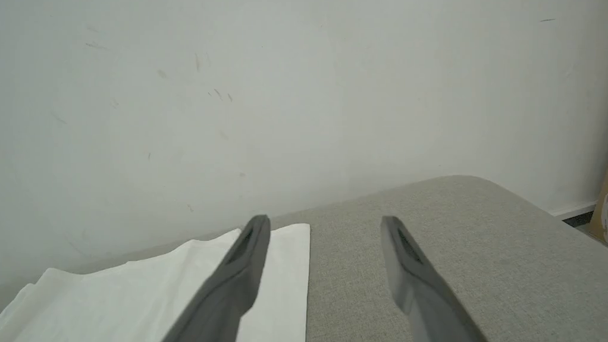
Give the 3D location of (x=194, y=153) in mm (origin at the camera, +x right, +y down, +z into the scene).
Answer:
(-207, -31, 585)

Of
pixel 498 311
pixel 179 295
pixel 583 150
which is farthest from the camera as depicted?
pixel 583 150

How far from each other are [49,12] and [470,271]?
688 mm

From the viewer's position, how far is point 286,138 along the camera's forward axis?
0.601 metres

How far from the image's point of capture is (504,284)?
0.268 metres

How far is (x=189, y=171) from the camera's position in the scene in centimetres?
59.4

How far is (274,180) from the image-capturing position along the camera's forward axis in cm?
62.7

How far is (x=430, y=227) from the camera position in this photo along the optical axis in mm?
381

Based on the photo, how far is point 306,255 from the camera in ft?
1.246

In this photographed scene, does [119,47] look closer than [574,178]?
Yes

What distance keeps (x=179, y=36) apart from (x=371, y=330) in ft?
1.720

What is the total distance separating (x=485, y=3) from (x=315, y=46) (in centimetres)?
33.4

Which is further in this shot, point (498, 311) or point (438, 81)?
point (438, 81)

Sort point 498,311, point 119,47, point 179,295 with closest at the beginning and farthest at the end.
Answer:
point 498,311 → point 179,295 → point 119,47

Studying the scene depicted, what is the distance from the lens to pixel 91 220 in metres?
0.596

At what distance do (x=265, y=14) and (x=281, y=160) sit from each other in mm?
252

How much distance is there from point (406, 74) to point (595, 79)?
19.52 inches

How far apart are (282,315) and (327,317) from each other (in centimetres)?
5.0

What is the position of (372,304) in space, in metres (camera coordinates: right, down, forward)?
(0.070, 0.136, 0.281)

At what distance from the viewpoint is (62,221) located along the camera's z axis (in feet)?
1.927

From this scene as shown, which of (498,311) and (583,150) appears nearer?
(498,311)

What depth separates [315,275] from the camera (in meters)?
0.344

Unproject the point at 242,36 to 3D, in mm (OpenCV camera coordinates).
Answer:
(-102, -223, 535)
